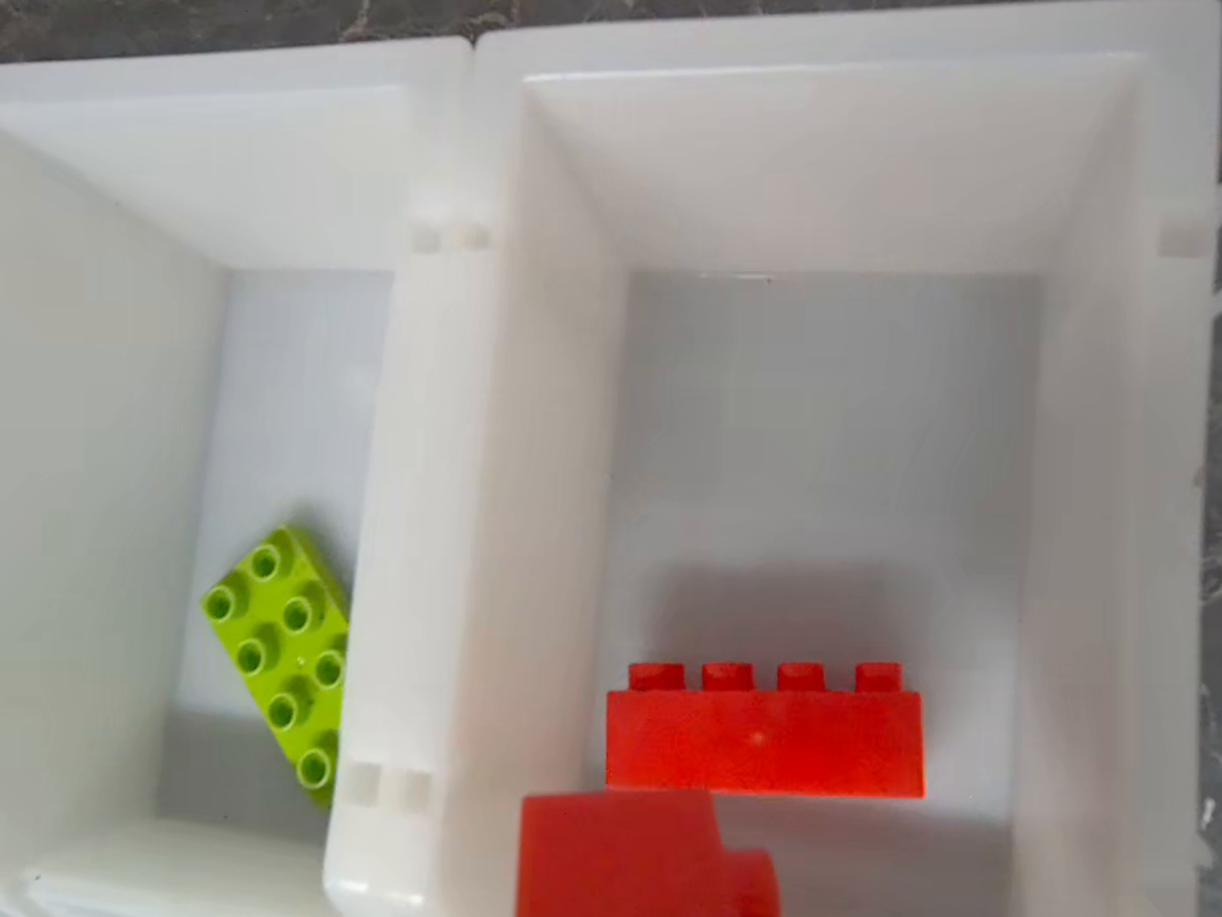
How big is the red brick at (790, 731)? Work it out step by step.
Actual size ≈ 6.2 cm
Edges: (608, 731), (922, 731)
Apparent size = 922 - 608 = 314 px
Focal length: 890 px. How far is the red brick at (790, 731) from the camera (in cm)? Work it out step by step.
Depth = focal length × actual size / apparent size = 890 × 6.2 / 314 = 17.6 cm
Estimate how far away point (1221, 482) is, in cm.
19.5
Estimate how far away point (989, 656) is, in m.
0.197
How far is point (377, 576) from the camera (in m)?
0.150
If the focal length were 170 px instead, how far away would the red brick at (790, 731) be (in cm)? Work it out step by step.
Depth = focal length × actual size / apparent size = 170 × 6.2 / 314 = 3.4 cm
